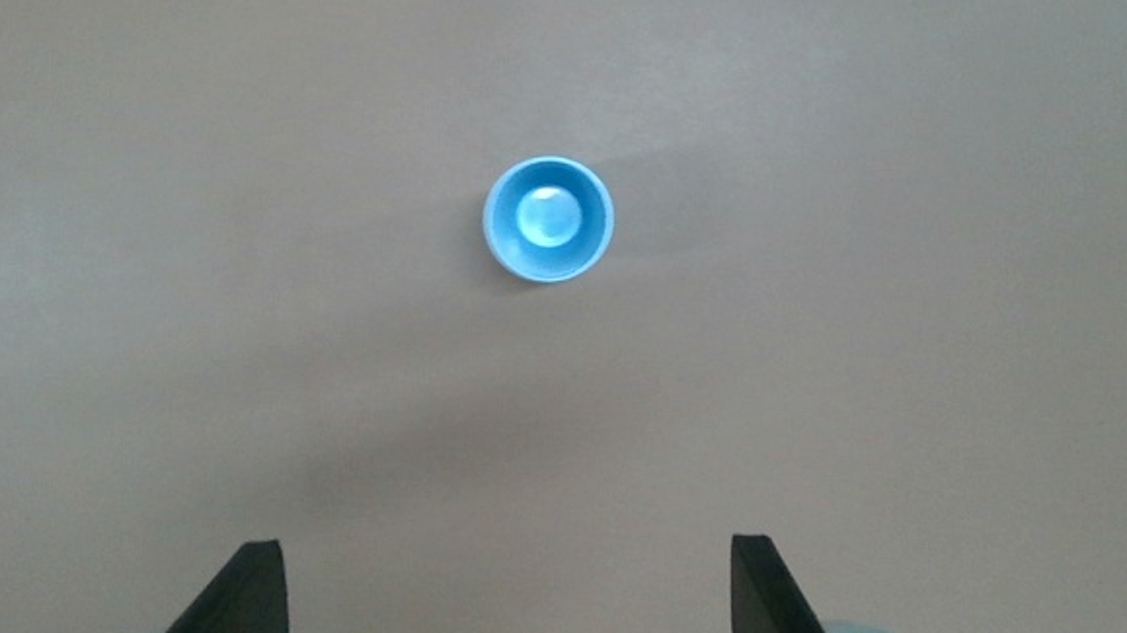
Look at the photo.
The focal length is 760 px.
**In the real world, how wide is the cup at (x=546, y=221) in cm?**
9.1cm

**What's the camera's distance to the cup at (x=546, y=221) in cm?**
57.6cm

